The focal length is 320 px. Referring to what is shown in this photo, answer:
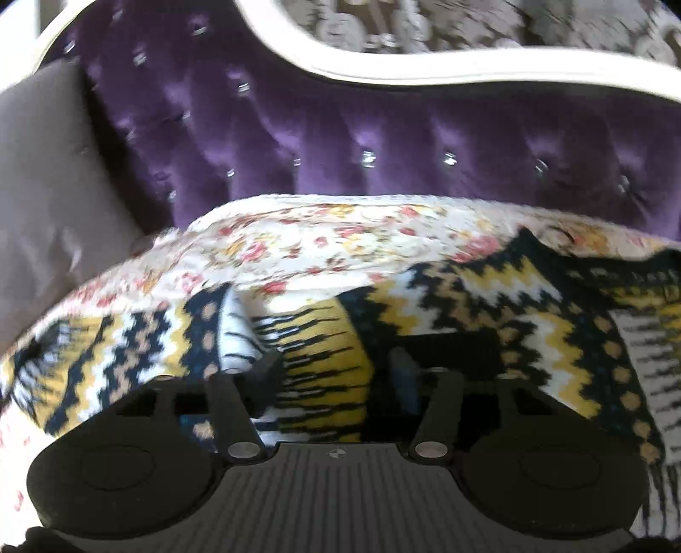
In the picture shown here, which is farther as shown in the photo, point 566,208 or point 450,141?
point 450,141

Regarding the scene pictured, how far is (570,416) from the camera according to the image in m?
0.060

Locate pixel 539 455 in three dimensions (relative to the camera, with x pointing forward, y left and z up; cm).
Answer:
(5.0, -4.4, -3.7)

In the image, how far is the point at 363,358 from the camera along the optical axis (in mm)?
155

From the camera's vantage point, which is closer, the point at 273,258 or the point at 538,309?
the point at 538,309

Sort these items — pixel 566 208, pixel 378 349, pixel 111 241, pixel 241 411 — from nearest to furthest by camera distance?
pixel 241 411 < pixel 378 349 < pixel 566 208 < pixel 111 241

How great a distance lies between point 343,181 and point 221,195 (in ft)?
0.567

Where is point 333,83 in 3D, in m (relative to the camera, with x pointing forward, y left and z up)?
(0.315, 0.003, 0.233)

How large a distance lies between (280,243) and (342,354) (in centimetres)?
14.7

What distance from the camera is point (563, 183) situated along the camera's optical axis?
0.233 m

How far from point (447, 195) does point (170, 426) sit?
1.023 ft

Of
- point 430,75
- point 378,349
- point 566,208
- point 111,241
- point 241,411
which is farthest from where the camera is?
point 111,241

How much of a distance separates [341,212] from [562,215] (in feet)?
0.711

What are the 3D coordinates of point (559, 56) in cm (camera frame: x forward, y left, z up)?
(19.4, -22.4, 23.0)

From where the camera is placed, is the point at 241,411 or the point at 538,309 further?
the point at 538,309

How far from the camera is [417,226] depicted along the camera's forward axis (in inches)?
10.38

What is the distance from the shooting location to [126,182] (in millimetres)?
362

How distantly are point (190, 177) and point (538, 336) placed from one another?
43.6 cm

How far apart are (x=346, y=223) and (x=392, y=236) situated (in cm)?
4.8

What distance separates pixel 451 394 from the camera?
8.3 cm

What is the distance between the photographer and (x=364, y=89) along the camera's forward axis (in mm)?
303

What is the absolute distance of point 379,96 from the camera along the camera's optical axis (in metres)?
0.298

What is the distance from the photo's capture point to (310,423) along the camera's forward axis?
12.4 cm
